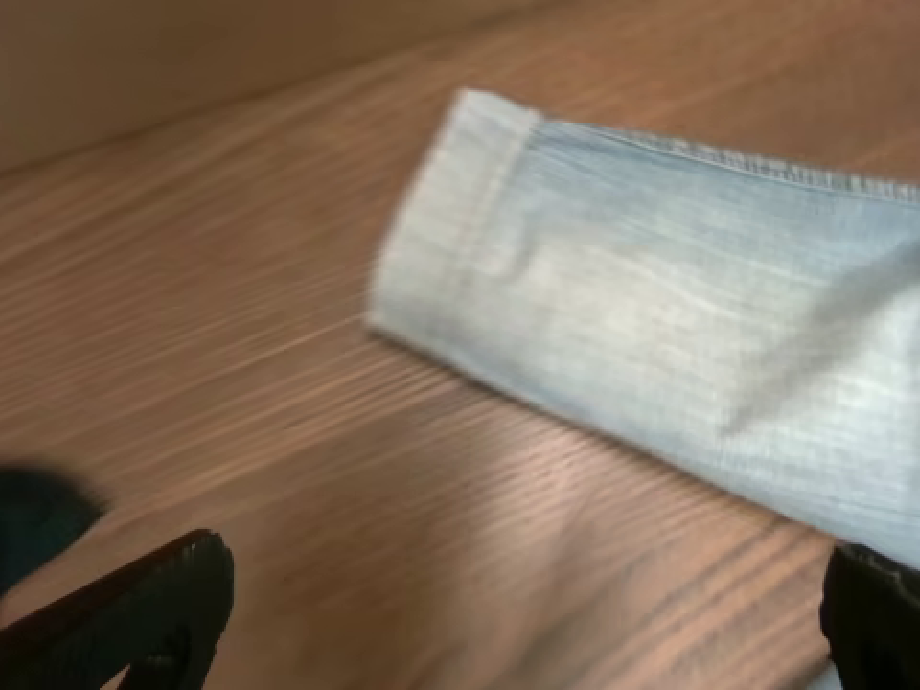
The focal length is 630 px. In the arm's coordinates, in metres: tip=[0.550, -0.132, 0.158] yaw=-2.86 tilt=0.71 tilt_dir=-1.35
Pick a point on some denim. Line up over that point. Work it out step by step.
Denim: pixel (850, 338)
Where the gripper would land: (503, 530)
Error right in the picture ~ 0.138 m
Error up in the picture ~ 0.077 m
Picture right, in the arm's axes = (cos(yaw), sin(yaw)) = (cos(-2.86), sin(-2.86)) = (-0.961, -0.278)
Picture up, in the arm's axes = (-sin(yaw), cos(yaw)) = (0.278, -0.961)
Move = error right * picture right + error up * picture up = 0.138 * (-0.961, -0.278) + 0.077 * (0.278, -0.961) = (-0.111, -0.112) m
New position = tip + move = (0.550, -0.132) + (-0.111, -0.112) = (0.439, -0.244) m
Distance to move = sqrt((-0.111)**2 + (-0.112)**2) = 0.158 m
Lined up before moving (within 0.02 m)? 0.158 >= 0.02, so no
